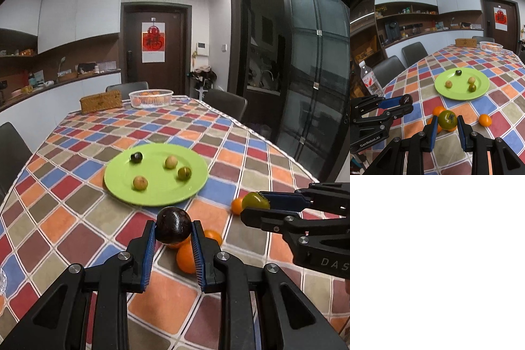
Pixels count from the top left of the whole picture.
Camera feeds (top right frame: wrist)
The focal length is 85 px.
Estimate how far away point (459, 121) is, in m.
0.103
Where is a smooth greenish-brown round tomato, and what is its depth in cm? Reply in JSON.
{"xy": [447, 119], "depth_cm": 10.9}
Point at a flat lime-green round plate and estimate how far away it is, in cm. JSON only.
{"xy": [482, 87], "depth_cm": 29.1}
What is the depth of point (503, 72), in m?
0.386
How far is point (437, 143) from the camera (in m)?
0.183
